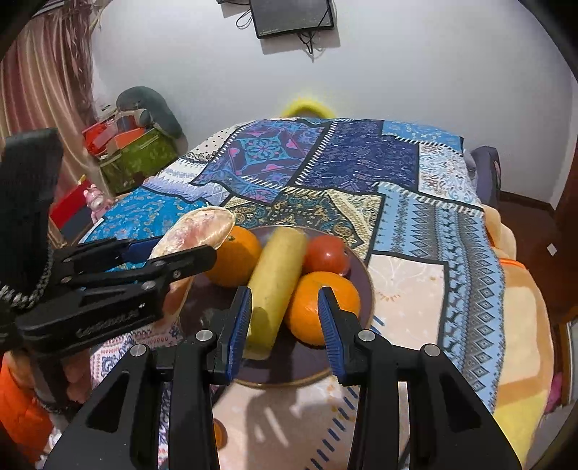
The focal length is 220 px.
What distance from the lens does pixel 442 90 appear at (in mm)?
748

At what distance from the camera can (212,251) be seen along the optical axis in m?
0.153

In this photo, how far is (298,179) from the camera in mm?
380

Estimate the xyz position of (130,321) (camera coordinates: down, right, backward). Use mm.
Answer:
(37, -68, -79)

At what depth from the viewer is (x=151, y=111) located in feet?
3.724

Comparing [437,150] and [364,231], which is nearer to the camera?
[364,231]

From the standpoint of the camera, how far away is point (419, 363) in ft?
0.188

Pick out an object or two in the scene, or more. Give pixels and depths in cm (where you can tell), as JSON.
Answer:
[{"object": "brown plate", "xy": [363, 267], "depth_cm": 21.8}, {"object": "red tomato", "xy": [327, 255], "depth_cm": 20.2}, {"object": "stuffed toy", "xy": [155, 108], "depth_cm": 112.8}, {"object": "small orange", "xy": [218, 436]}]

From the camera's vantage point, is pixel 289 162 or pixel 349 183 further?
pixel 289 162

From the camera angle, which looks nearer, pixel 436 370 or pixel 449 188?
pixel 436 370

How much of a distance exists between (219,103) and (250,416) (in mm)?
1484

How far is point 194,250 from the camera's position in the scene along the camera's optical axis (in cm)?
13.9

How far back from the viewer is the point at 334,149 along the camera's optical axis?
1.381 feet

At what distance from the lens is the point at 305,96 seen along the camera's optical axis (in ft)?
3.425

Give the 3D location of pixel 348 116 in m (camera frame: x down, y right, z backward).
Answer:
(-0.680, 0.366, -1.066)

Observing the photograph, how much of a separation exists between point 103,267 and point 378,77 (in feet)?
4.207

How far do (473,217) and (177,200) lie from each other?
0.503 meters

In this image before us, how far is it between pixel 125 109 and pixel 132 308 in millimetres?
1769
